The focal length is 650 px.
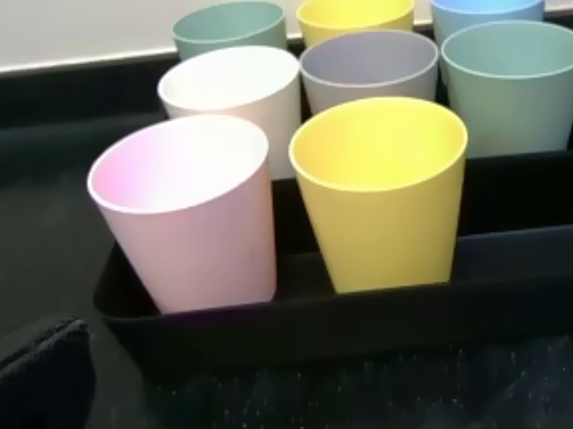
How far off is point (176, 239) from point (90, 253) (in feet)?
0.480

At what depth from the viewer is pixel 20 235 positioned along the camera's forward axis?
41.6cm

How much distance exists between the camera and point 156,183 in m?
0.303

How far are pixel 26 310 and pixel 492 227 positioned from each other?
248mm

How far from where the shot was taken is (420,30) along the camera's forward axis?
46.1 cm

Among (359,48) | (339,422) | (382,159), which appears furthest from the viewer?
(359,48)

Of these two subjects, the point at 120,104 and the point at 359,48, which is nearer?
the point at 359,48

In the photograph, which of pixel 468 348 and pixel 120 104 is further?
pixel 120 104

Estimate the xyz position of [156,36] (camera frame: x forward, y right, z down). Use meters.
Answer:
(0.490, -0.096, -0.134)

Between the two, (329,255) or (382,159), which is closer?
(329,255)

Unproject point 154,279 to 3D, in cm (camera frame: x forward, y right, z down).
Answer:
(27.9, -5.4, 2.6)

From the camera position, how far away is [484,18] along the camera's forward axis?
0.369 m

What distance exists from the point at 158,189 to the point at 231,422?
0.107 meters

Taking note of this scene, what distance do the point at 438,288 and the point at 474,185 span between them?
86 millimetres

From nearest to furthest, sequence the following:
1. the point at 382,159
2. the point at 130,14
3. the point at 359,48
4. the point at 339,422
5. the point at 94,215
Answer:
the point at 339,422 < the point at 382,159 < the point at 359,48 < the point at 94,215 < the point at 130,14

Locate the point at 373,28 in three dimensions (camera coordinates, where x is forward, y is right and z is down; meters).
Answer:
(0.367, 0.051, -0.109)

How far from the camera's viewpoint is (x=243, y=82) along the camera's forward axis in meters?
0.361

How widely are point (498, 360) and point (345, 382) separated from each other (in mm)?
67

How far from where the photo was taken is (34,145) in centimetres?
50.5

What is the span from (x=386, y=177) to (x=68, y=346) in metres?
0.219

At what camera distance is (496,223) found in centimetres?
33.2

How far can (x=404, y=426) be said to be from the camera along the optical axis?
0.258 metres

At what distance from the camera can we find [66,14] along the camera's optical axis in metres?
0.486
